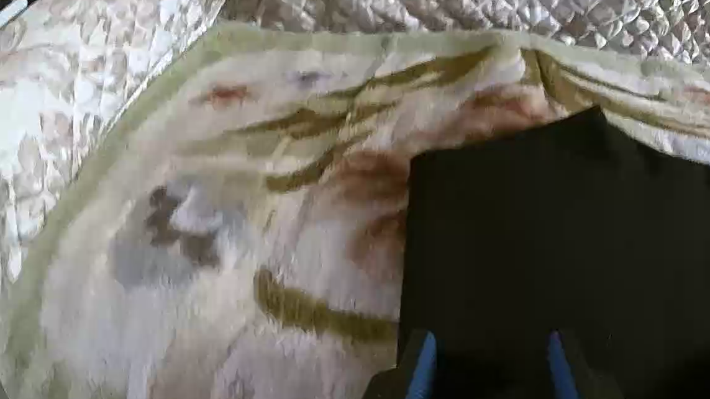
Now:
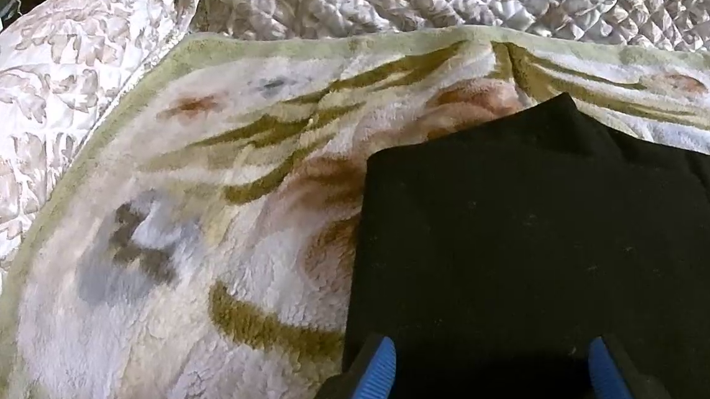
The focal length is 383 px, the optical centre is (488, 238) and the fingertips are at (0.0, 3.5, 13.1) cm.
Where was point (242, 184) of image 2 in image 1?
[282, 174]
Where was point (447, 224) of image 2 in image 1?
[495, 225]
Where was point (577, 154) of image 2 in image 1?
[609, 164]
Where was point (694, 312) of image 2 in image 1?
out of view
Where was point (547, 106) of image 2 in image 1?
[581, 118]
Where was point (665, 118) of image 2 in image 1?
[684, 131]
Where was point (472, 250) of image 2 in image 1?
[519, 250]
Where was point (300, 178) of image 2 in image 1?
[341, 171]
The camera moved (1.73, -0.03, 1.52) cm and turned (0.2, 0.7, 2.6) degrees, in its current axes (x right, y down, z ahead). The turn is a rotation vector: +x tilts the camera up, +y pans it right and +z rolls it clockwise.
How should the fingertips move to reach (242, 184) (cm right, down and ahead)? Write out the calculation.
Same point in image 1: (282, 174)
Lens distortion: too large to triangulate
Depth by eye ≈ 19.7 cm
Right of the camera ≈ -15.0 cm
Down from the camera ≈ -3.3 cm
Offset = (right, down, depth) - fingertips = (-15.0, -3.3, 19.7) - (0.0, 3.5, 13.1) = (-15.0, -6.8, 6.6) cm
If I closed now, would that point be between the fingertips? no
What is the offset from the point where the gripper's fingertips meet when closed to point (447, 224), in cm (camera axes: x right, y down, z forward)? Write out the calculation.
Same point in image 1: (495, 225)
Lens distortion: small
Corrected for the turn = (495, 225) rotated by (-0.2, -0.7, -2.6) degrees = (490, 226)
Shift in x = 490 - 447 = 43 px
Pixels from centre = 490 - 488 = 2 px
Depth = (focal length × move right - pixels from centre × move ahead) / shift = (383 × 1.73 - 2 × 1.52) / 43 = (662.59 - 3.04) / 43 = 659.55 / 43 = 15.3 cm
Right of the camera = (x - centre x) × depth / focal length = (447 - 488) × 15.3 / 383 = -1.6 cm
Down from the camera = (y - centre y) × depth / focal length = (224 - 238) × 15.3 / 383 = -0.6 cm
Offset = (right, down, depth) - fingertips = (-1.6, -0.6, 15.3) - (0.0, 3.5, 13.1) = (-1.6, -4.1, 2.2) cm
If I closed now, would that point be between the fingertips? no
